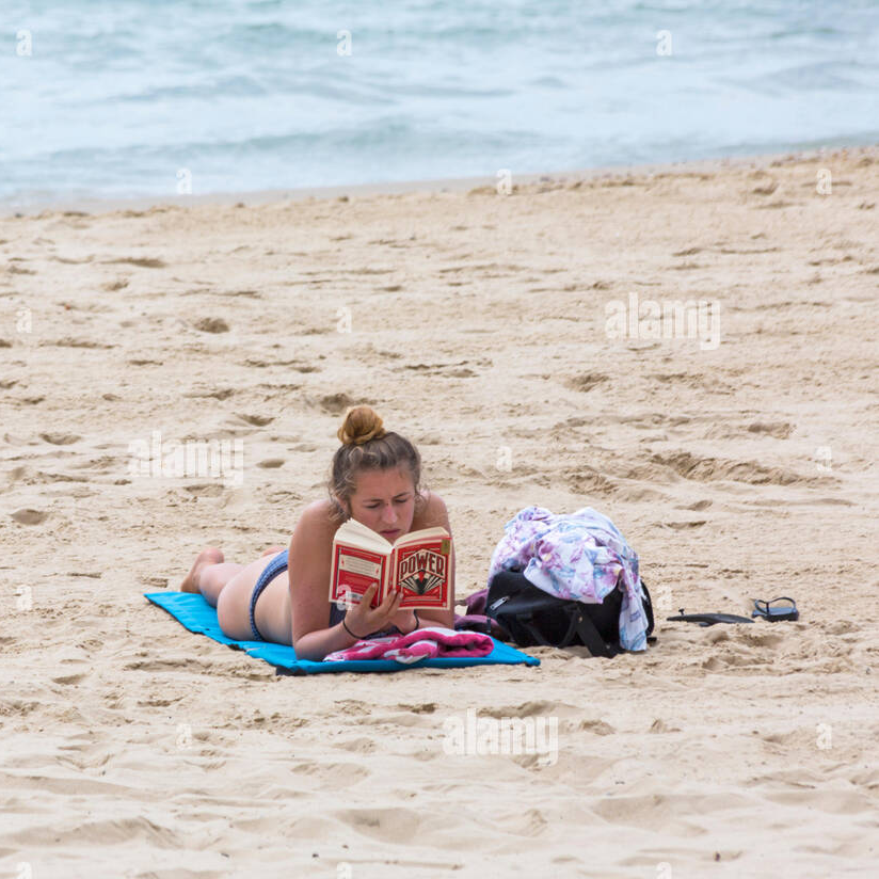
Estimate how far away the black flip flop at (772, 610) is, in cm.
890.6
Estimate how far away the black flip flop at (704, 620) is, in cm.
894.5
